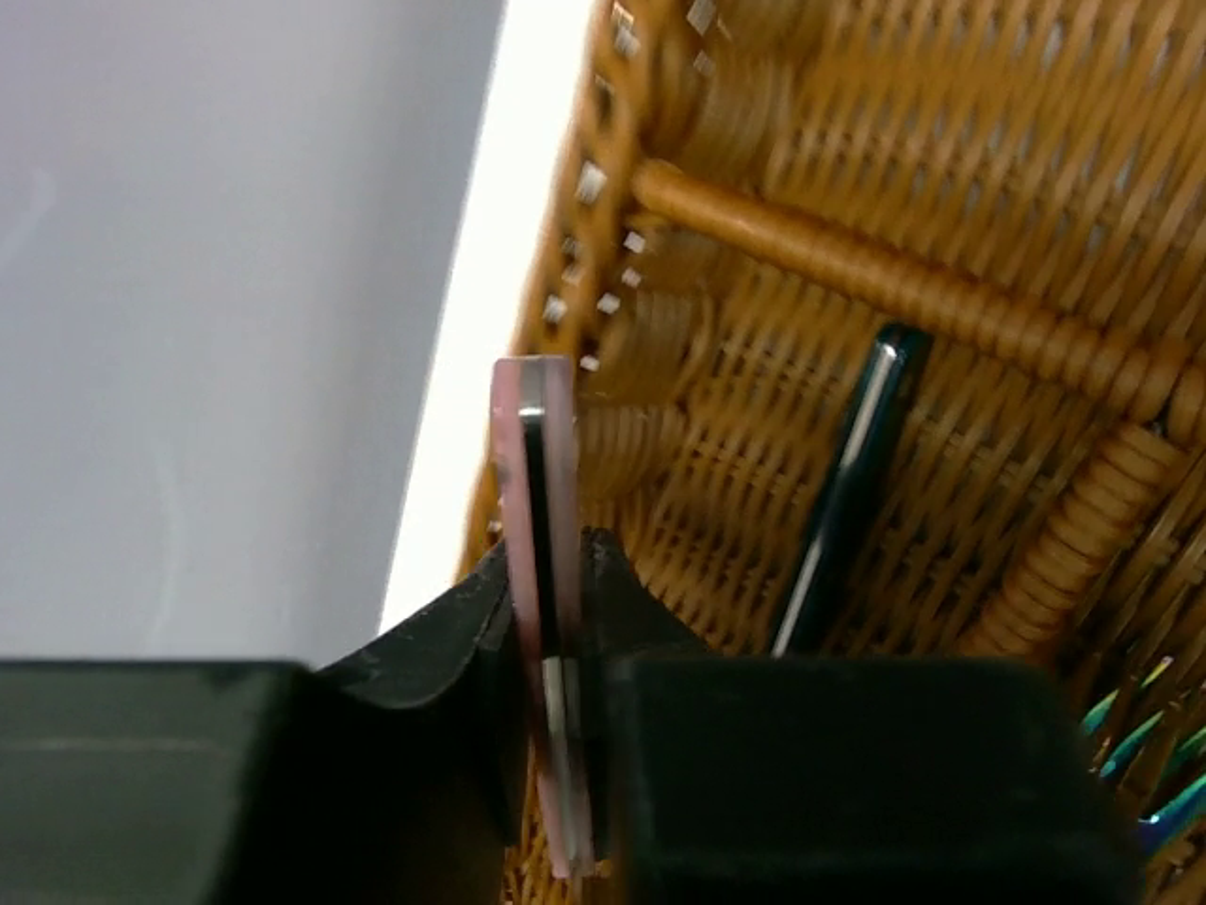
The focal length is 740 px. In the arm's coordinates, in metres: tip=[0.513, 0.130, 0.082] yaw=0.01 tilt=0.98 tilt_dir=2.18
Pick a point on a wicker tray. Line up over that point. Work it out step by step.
Wicker tray: at (905, 283)
Going straight down, the gripper lands at: (709, 502)
Offset right in the image ≈ 0.064 m
Offset up in the image ≈ 0.046 m
Image right, in the arm's axes = (cos(yaw), sin(yaw)) = (cos(0.01), sin(0.01)) = (1.000, 0.010)
Image up, in the arm's axes = (-sin(yaw), cos(yaw)) = (-0.010, 1.000)
Move = offset right * image right + offset up * image up = 0.064 * (1.000, 0.010) + 0.046 * (-0.010, 1.000) = (0.064, 0.047) m
Goal = tip + move = (0.513, 0.130) + (0.064, 0.047) = (0.577, 0.177) m
Distance to move = sqrt(0.064^2 + 0.047^2) = 0.079 m
Already lined up (within 0.02 m)? 0.079 >= 0.02, so no
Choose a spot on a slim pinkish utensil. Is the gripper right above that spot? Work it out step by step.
Slim pinkish utensil: at (534, 491)
Going straight down, the gripper lands at: (709, 502)
Offset right in the image ≈ 0.035 m (as if seen from straight overhead; perspective puts the point's pixel left of the landing spot)
Offset up in the image ≈ 0.021 m
Image right, in the arm's axes = (cos(yaw), sin(yaw)) = (cos(0.01), sin(0.01)) = (1.000, 0.010)
Image up, in the arm's axes = (-sin(yaw), cos(yaw)) = (-0.010, 1.000)
Move = offset right * image right + offset up * image up = 0.035 * (1.000, 0.010) + 0.021 * (-0.010, 1.000) = (0.035, 0.021) m
Goal = tip + move = (0.513, 0.130) + (0.035, 0.021) = (0.548, 0.151) m
Distance to move = sqrt(0.035^2 + 0.021^2) = 0.041 m
Lined up (within 0.02 m)? 0.041 >= 0.02, so no
